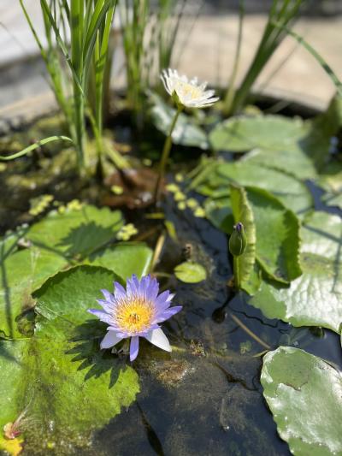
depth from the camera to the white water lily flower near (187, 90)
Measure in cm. Around 86.7 centimetres.
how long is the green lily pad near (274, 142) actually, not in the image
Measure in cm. Around 20.7 centimetres.
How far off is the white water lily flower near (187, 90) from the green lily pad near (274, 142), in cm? Around 30.0 centimetres.
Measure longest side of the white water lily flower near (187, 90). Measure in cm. Around 8.1 centimetres.
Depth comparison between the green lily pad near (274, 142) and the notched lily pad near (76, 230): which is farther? The green lily pad.
